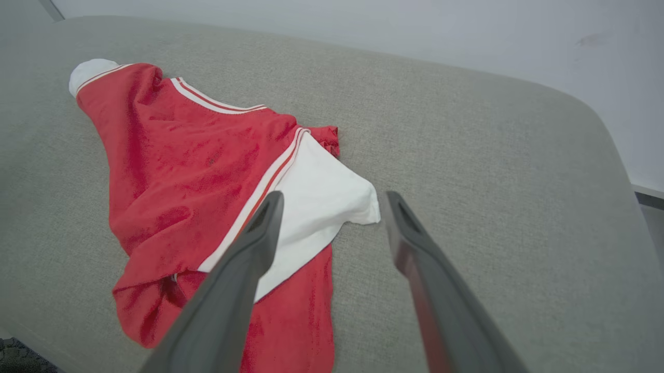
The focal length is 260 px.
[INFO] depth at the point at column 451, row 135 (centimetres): 30.2
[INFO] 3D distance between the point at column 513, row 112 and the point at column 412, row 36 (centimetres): 29.3
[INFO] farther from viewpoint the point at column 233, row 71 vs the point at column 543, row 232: point at column 233, row 71
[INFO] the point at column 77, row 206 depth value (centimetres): 25.7
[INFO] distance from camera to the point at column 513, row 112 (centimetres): 33.4
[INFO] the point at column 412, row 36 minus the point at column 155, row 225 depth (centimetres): 30.7
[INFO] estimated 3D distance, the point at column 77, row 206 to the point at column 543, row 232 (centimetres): 47.5
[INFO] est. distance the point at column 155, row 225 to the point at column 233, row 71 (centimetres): 25.2
